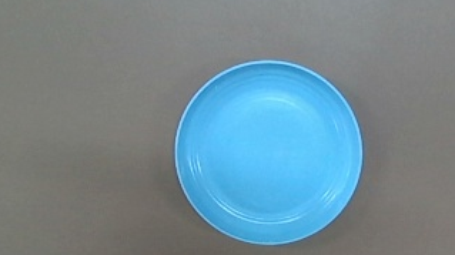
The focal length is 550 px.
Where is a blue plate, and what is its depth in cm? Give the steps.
Pixel: (268, 143)
Endpoints: (176, 153), (361, 153)
Size in pixels = 361 − 176 = 185 px
Actual size ≈ 19.6 cm
Depth = focal length × actual size / size in pixels = 550 × 19.6 / 185 = 58.3 cm
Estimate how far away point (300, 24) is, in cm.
57.6
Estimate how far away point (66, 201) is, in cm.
62.0
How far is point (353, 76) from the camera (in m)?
0.589
